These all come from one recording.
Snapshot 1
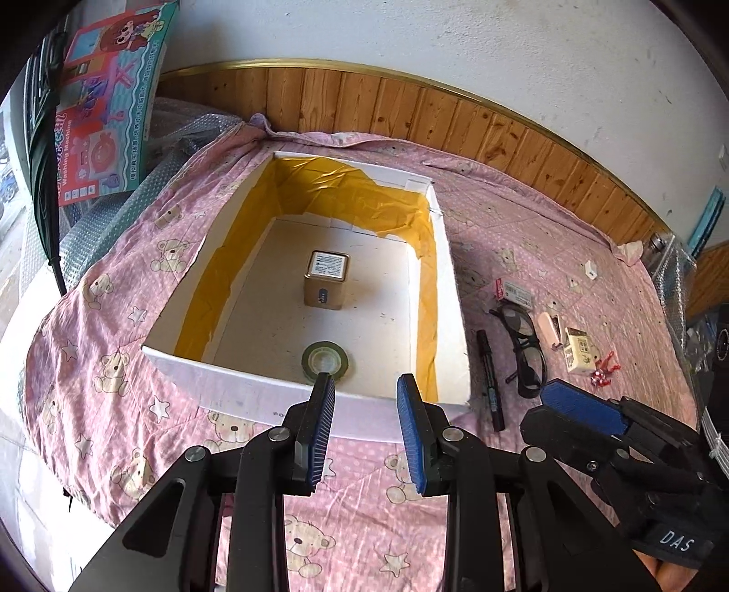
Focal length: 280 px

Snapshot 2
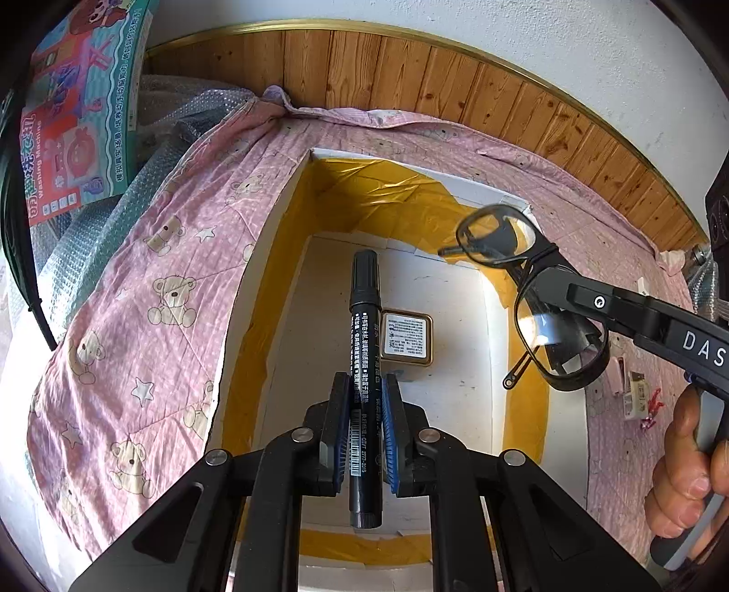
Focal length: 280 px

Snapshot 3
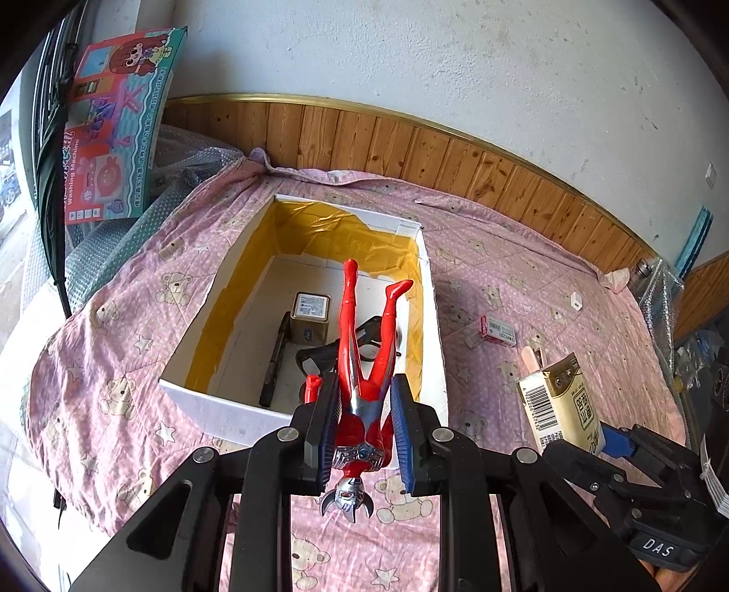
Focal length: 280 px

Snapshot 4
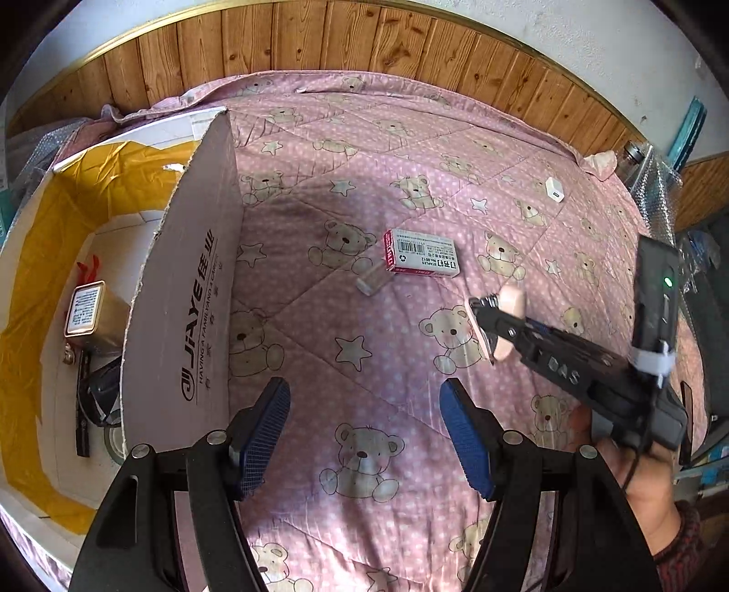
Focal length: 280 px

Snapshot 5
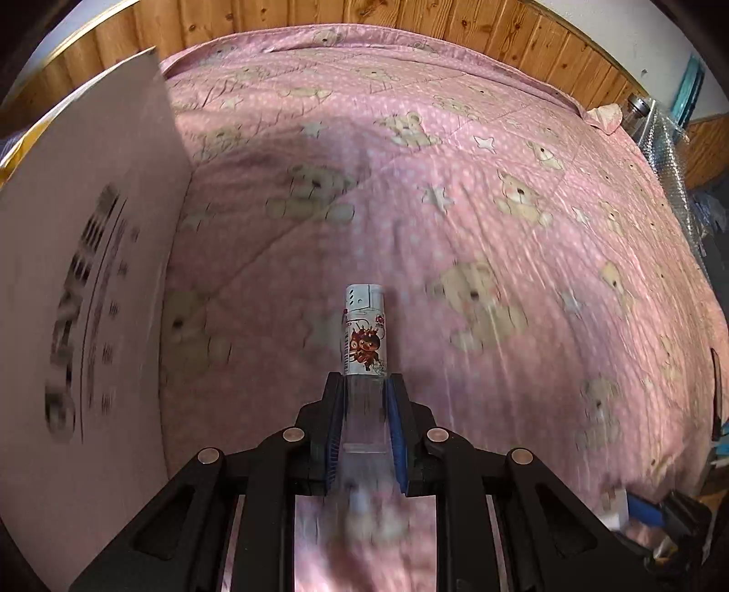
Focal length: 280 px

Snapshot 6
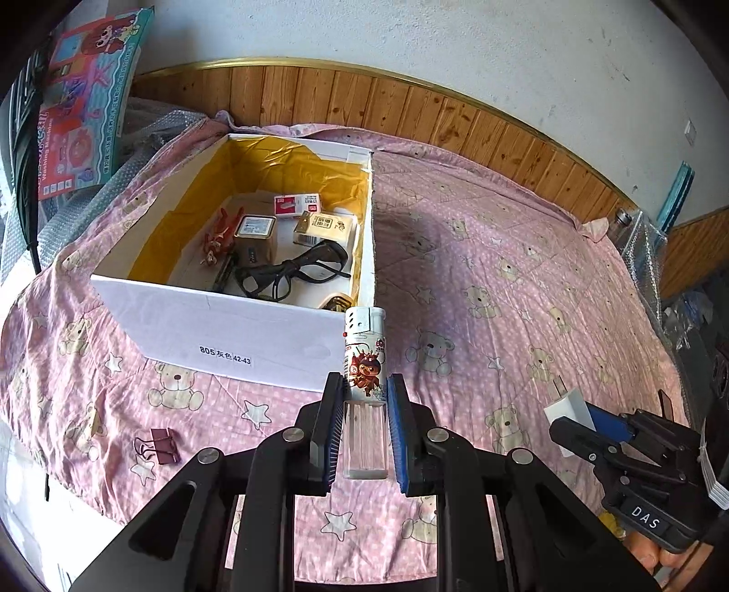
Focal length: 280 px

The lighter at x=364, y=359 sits 12.2 centimeters from the camera.
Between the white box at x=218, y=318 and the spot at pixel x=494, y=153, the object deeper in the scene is the spot at pixel x=494, y=153.
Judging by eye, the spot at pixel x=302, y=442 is 7.6 centimeters from the camera.
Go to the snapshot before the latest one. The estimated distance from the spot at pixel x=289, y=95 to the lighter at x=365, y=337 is 28.4 centimeters.
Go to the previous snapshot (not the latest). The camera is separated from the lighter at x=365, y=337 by 13.3 centimeters.
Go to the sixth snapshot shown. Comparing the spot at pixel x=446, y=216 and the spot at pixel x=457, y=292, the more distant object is the spot at pixel x=446, y=216.
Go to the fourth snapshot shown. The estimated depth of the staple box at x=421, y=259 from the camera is 24.1 centimeters.
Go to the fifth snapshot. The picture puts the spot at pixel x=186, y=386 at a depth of 12.3 centimeters.
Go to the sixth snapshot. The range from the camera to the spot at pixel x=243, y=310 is 16.5 centimeters.
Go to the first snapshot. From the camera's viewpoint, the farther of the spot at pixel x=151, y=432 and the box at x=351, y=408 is the spot at pixel x=151, y=432.
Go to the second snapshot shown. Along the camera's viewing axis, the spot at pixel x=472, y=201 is 24.8 centimeters out.
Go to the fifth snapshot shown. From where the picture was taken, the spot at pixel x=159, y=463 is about 9.4 centimeters away.
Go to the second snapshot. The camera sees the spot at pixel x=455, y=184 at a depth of 23.5 centimeters.
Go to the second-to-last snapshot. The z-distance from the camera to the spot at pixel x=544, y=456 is 12.5 centimeters.
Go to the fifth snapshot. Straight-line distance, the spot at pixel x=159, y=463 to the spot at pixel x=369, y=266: 16.0 centimeters.
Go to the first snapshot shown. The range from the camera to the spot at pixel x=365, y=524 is 19.8 centimeters.
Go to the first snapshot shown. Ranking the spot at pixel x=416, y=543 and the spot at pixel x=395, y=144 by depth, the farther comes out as the spot at pixel x=395, y=144.
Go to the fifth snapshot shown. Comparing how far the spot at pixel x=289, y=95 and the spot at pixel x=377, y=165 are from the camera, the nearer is the spot at pixel x=377, y=165.
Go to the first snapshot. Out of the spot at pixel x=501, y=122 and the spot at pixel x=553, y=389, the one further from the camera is the spot at pixel x=501, y=122.
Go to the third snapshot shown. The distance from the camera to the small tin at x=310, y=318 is 32.6 centimeters.
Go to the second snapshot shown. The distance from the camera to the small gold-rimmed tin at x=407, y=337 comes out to 22.2 centimeters.
